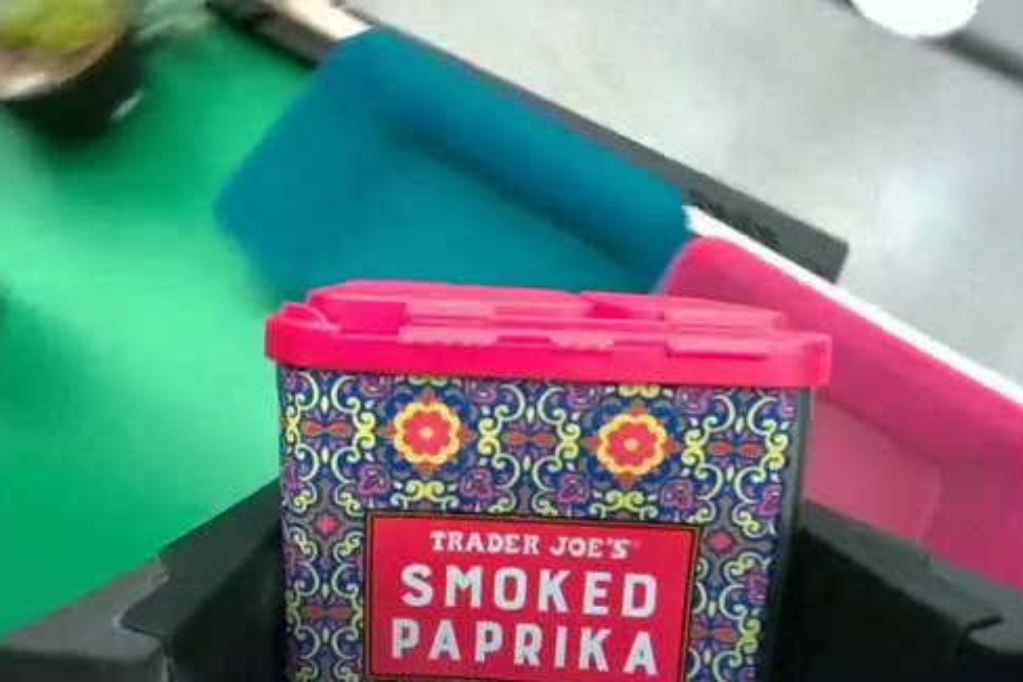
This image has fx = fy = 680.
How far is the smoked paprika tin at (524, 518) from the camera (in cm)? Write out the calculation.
Physical size ≈ 5.7 cm
Endpoints: (284, 518), (789, 518)
Apparent size = 789 − 284 = 505 px
Distance from the camera = focal length × physical size ÷ apparent size = 680 × 5.7 ÷ 505 = 7.7 cm
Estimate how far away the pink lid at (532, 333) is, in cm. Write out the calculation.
Physical size ≈ 6.1 cm
Endpoints: (267, 321), (828, 347)
Apparent size = √((828 − 267)² + (347 − 321)²) = 562 px
Distance from the camera = focal length × physical size ÷ apparent size = 680 × 6.1 ÷ 562 = 7.4 cm
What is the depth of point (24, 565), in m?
0.317
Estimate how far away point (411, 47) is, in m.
0.332
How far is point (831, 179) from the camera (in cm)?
140.7
